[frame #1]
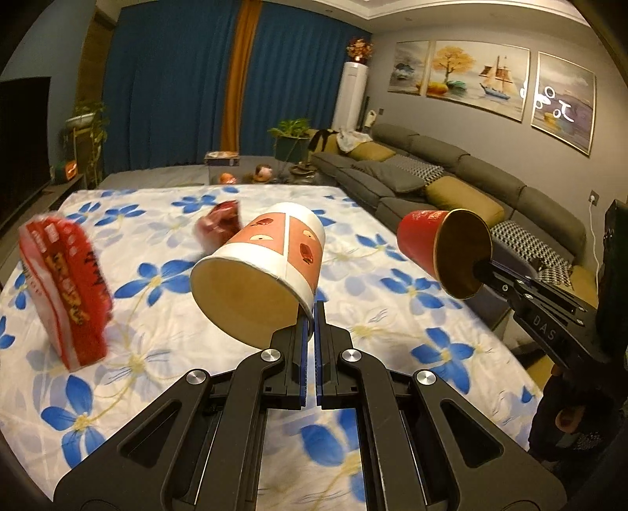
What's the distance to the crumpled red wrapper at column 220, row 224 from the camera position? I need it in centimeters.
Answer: Around 27.5 cm
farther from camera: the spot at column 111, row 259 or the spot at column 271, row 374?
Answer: The spot at column 111, row 259
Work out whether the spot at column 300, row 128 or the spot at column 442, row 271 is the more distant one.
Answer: The spot at column 300, row 128
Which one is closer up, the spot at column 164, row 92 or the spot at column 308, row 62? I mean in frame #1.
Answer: The spot at column 164, row 92
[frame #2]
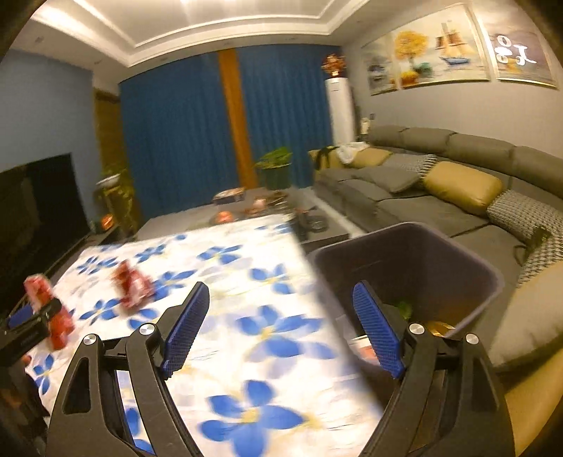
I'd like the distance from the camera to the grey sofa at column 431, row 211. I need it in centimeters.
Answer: Around 109.7 cm
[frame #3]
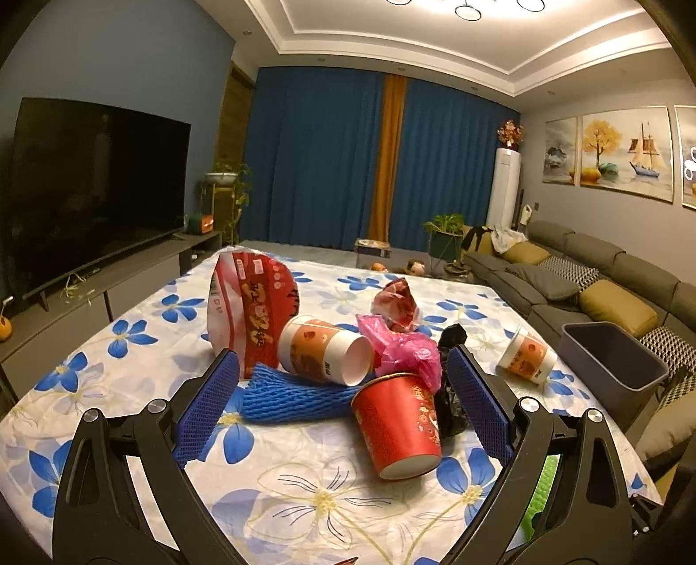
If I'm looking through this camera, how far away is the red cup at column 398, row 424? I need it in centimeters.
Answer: Around 18.7 cm
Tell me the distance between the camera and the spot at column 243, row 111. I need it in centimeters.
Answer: Around 263.4 cm
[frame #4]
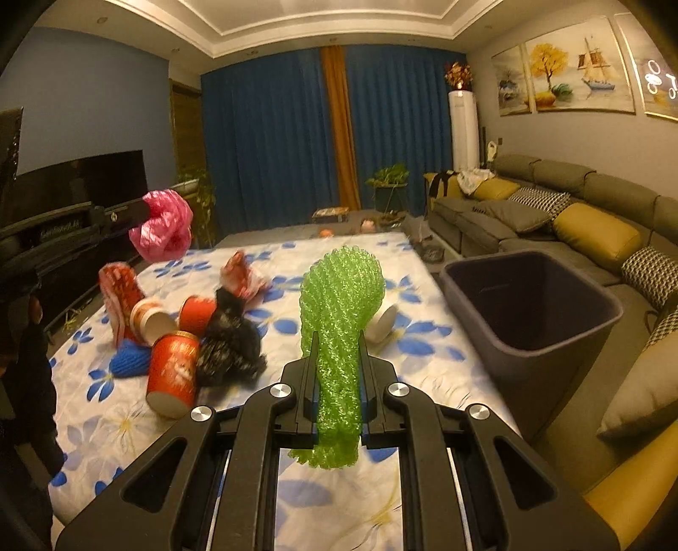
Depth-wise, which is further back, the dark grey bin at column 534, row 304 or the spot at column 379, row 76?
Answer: The spot at column 379, row 76
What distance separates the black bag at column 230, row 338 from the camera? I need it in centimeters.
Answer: Around 26.9 cm
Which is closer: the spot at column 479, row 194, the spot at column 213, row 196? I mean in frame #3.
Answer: The spot at column 213, row 196
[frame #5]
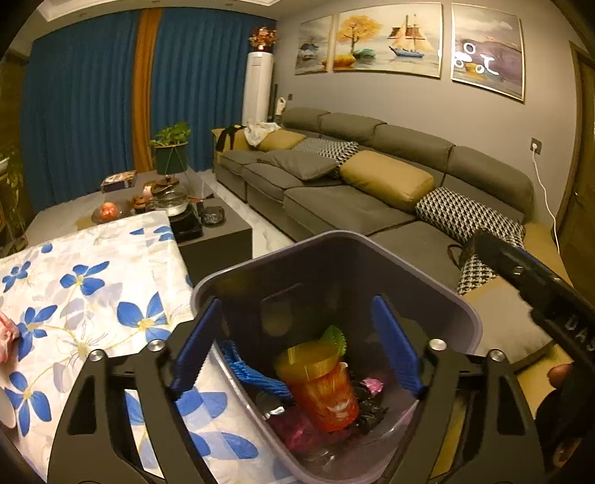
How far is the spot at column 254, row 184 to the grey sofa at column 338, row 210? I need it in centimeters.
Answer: Around 77.4 cm
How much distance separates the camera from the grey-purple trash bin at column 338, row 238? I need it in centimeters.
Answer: Around 30.6 cm
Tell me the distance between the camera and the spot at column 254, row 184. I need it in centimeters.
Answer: Around 167.4 cm
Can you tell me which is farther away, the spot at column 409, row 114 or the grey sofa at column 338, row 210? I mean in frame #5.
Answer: The spot at column 409, row 114
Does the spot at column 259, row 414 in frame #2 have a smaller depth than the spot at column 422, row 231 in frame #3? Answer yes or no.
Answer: Yes
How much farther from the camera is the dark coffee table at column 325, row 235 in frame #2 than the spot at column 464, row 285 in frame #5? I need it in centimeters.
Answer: 41.2 cm
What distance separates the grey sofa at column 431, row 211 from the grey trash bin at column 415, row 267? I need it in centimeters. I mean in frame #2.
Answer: Around 101.3 cm
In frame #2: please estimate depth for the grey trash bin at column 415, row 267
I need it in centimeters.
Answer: Around 35.4 cm
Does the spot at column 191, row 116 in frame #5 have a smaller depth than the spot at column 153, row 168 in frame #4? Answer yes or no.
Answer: No
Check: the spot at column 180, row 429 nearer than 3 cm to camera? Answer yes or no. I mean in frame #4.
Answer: No
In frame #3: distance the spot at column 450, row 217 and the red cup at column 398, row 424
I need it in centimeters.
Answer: Around 146.4 cm
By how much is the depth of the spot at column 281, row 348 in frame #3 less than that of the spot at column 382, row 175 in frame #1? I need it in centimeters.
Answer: 155.3 cm
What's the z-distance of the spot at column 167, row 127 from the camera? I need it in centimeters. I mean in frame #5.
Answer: Around 234.2 cm
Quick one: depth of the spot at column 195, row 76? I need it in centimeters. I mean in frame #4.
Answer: Around 226.4 cm
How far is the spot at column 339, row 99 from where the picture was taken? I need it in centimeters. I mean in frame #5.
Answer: Around 199.1 cm
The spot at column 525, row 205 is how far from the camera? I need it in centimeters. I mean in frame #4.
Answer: Around 145.7 cm
